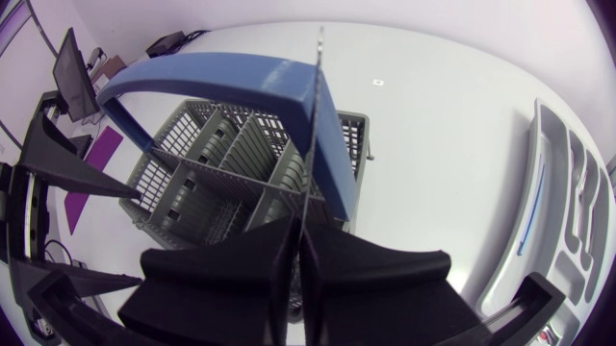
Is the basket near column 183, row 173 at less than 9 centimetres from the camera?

no

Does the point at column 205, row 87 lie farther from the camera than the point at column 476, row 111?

no

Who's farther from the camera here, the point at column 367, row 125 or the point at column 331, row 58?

point at column 331, row 58

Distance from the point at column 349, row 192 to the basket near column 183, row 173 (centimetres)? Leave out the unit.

16.4

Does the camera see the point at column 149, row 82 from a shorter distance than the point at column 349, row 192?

yes

